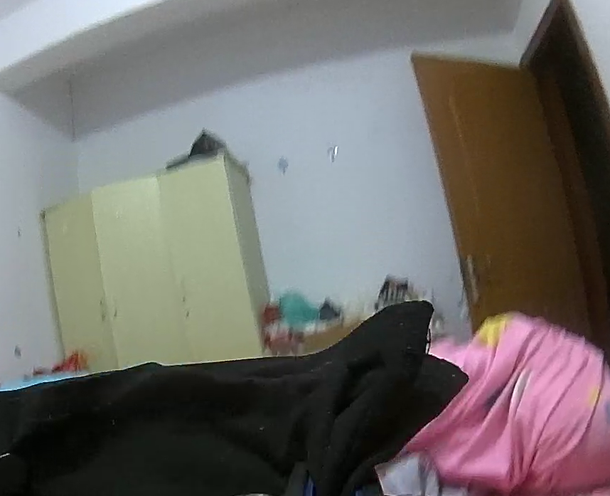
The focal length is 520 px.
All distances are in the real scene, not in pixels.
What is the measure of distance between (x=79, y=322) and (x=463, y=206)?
6.143 feet

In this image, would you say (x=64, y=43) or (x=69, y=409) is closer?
(x=69, y=409)

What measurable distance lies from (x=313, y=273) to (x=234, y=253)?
1.621ft

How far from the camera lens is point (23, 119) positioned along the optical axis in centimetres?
249.7

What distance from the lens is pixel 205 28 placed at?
2869 millimetres

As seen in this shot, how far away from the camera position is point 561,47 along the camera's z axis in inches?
84.38

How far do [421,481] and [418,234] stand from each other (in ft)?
6.655

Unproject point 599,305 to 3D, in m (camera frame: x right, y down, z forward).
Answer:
(1.524, 0.247, 2.437)

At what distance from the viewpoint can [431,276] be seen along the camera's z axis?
2572 mm

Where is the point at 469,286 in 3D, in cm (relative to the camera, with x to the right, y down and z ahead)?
(72.4, 15.7, 226.0)

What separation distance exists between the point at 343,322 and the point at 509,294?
78.4cm

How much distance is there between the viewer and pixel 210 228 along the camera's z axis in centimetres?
240.0

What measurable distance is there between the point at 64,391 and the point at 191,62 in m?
3.052

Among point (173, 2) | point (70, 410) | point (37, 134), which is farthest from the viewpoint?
point (37, 134)

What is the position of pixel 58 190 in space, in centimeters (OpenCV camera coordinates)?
(-136.8, -36.7, 273.5)

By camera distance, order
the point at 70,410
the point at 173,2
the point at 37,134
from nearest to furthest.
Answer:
1. the point at 70,410
2. the point at 173,2
3. the point at 37,134

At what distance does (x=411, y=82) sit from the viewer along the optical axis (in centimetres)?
272.9

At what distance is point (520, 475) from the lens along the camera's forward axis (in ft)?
2.096

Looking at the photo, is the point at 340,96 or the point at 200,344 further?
the point at 340,96

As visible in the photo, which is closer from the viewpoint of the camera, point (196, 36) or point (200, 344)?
point (200, 344)

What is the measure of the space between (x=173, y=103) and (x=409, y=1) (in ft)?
4.748

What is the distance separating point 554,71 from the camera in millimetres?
2405

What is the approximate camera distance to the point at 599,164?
7.488 ft
